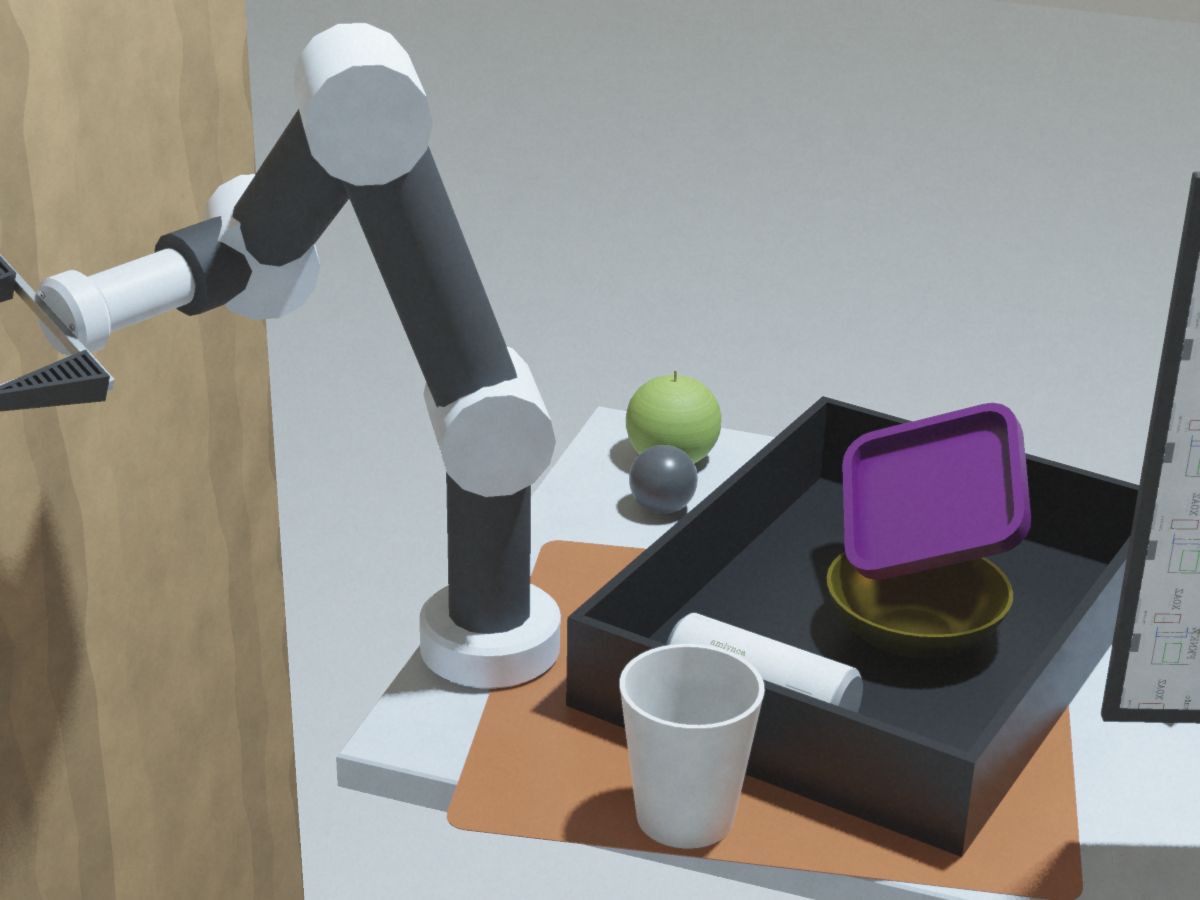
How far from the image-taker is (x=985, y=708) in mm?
1428

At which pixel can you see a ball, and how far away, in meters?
(663, 479), 1.630 meters

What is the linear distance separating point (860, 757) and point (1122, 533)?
39.4cm

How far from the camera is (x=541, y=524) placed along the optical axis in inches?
64.82

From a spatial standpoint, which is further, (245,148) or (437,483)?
(437,483)

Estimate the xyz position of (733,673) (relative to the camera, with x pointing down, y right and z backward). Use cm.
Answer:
(14.4, 8.6, -130.3)

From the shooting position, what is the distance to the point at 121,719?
1785mm

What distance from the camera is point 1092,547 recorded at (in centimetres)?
160.4

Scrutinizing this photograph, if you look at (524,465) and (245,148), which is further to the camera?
(245,148)

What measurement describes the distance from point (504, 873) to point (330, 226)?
2.049 metres

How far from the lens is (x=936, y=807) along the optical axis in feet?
4.219

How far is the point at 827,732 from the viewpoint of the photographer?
4.293 feet

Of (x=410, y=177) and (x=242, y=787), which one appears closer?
(x=410, y=177)

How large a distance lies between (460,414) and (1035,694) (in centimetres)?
42.5

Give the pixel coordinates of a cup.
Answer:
[689, 759]

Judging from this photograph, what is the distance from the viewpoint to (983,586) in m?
1.519

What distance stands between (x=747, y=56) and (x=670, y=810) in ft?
13.619

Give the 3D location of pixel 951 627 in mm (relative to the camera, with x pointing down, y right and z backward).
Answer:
(133, 263, -1511)

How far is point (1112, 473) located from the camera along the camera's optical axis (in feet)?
10.874
